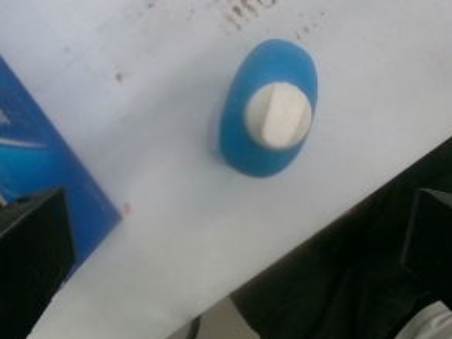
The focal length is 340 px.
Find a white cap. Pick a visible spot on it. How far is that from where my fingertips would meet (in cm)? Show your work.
Where the fingertips would meet: at (233, 208), depth ≈ 11.4 cm
White cap: at (277, 109), depth ≈ 15.9 cm
Ahead = object depth − fingertip depth = 15.9 − 11.4 = 4.5 cm
Right of the fingertips ≈ 2.5 cm
Down from the fingertips ≈ -4.4 cm
Total distance = √(ahead² + right² + down²) = √(4.5² + 2.5² + (-4.4)²) = 6.8 cm
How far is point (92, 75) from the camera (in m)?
0.339
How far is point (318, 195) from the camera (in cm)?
36.6
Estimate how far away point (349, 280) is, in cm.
50.0
